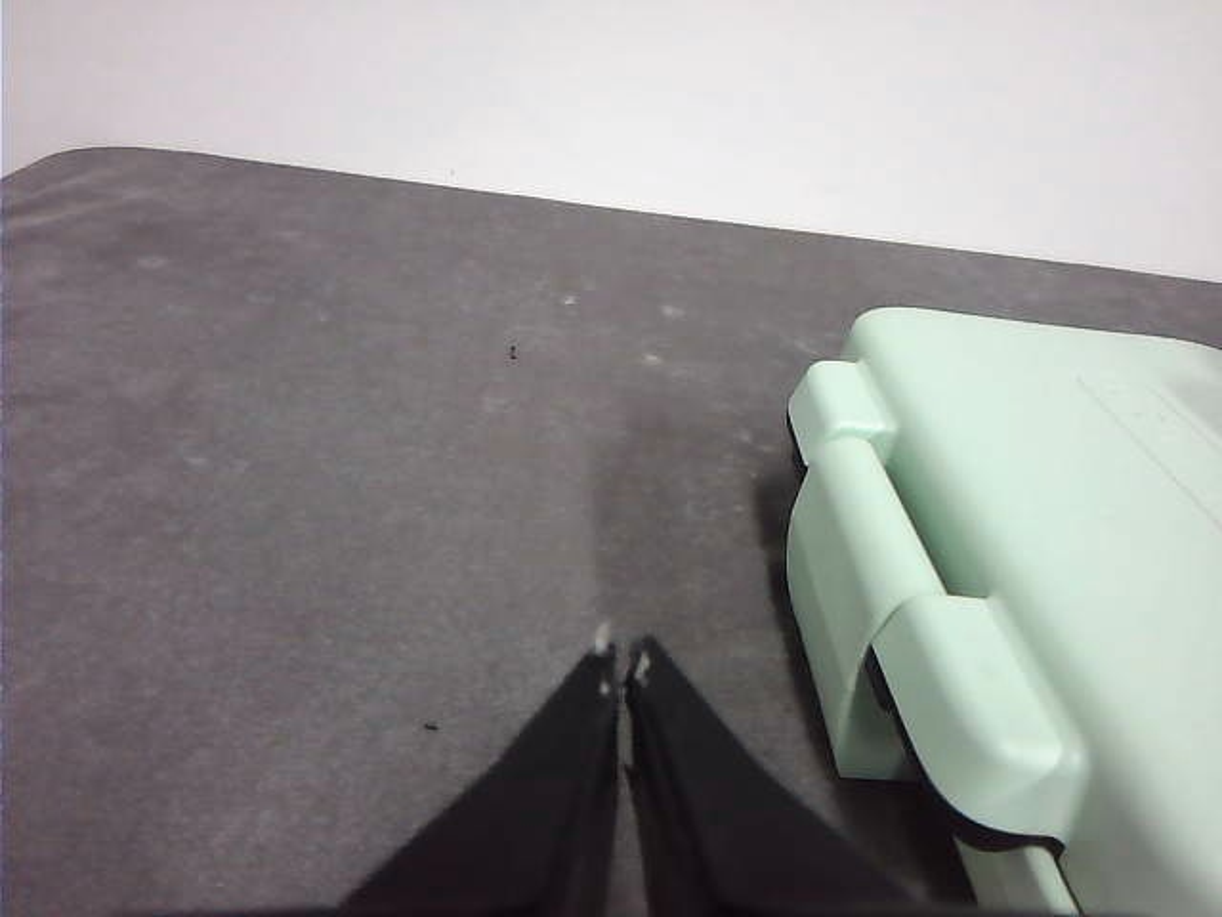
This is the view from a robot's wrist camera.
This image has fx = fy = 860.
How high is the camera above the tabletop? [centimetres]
20.7 centimetres
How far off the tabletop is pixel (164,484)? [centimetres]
0.0 centimetres
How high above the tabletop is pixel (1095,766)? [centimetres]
8.2 centimetres
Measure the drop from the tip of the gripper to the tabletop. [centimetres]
11.7 centimetres
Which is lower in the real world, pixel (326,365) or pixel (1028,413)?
pixel (326,365)
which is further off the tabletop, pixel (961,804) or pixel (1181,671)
pixel (1181,671)
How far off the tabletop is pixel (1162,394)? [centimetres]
8.9 centimetres
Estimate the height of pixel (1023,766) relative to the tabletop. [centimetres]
7.8 centimetres
